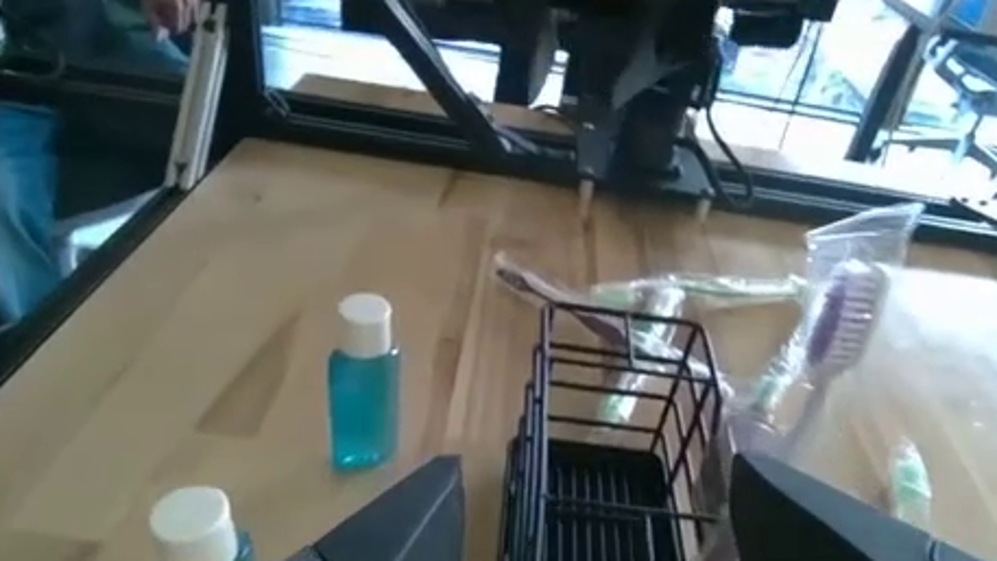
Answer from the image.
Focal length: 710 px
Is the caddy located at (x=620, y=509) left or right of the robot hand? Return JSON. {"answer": "right"}
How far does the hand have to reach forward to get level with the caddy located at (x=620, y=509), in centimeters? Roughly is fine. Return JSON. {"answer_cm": 19}
